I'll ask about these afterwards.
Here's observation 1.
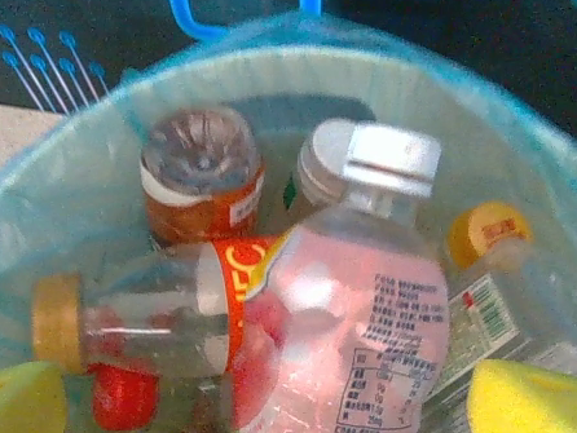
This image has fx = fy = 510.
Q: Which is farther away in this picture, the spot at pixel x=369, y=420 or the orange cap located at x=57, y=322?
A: orange cap located at x=57, y=322
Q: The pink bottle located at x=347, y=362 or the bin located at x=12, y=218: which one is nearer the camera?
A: pink bottle
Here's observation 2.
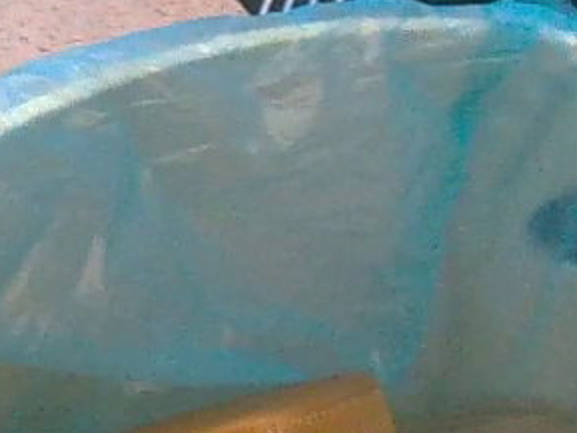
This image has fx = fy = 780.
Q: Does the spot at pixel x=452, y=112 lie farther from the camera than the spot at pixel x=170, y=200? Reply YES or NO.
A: YES
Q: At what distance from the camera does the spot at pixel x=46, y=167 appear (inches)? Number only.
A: 3.7
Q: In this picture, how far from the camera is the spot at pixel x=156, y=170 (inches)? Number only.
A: 4.2
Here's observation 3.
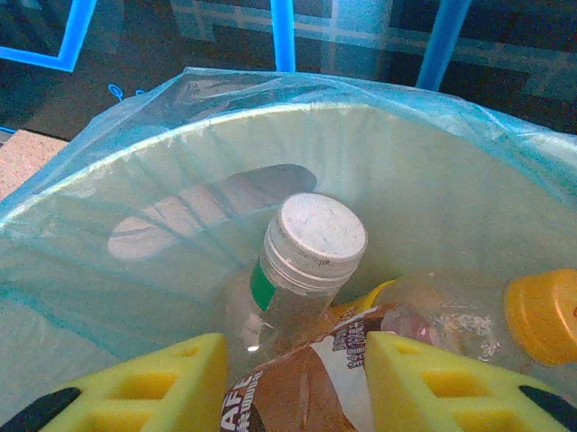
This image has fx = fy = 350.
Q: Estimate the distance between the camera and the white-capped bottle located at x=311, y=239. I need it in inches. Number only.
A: 5.4
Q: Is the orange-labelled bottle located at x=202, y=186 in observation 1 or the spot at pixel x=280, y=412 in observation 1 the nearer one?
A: spot at pixel x=280, y=412 in observation 1
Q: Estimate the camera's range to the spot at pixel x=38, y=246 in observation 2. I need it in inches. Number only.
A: 3.9
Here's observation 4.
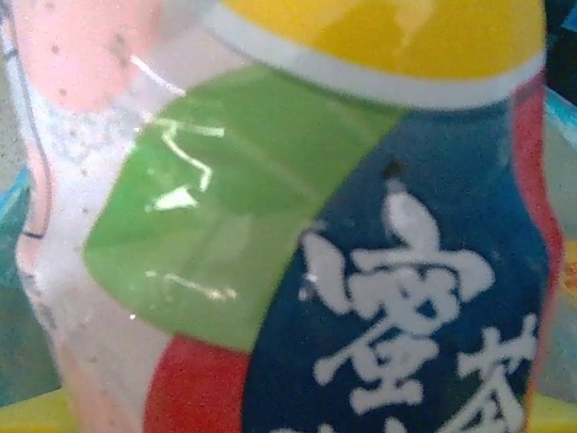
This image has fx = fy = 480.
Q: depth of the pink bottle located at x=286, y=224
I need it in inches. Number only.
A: 2.1
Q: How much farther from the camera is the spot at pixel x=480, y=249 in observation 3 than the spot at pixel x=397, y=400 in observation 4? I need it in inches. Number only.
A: 3.5
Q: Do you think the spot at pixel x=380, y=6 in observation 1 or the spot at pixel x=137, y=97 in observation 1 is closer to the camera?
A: spot at pixel x=137, y=97 in observation 1
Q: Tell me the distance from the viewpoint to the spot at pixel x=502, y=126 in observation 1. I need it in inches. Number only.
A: 8.4
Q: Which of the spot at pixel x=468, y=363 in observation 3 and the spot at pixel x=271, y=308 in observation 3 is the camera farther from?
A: spot at pixel x=271, y=308 in observation 3
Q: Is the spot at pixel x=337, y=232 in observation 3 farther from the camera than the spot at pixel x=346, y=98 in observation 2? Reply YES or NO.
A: YES
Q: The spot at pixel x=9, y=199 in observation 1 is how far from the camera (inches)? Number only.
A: 7.9
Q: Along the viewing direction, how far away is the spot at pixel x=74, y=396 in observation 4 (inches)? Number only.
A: 2.3
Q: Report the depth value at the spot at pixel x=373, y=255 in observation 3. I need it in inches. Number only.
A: 6.7
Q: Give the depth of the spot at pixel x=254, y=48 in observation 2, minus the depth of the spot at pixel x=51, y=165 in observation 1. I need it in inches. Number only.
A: -4.1
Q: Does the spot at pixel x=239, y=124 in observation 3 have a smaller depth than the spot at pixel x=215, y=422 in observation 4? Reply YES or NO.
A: NO
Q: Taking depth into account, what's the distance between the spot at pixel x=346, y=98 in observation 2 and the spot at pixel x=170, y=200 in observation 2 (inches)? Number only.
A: 1.2
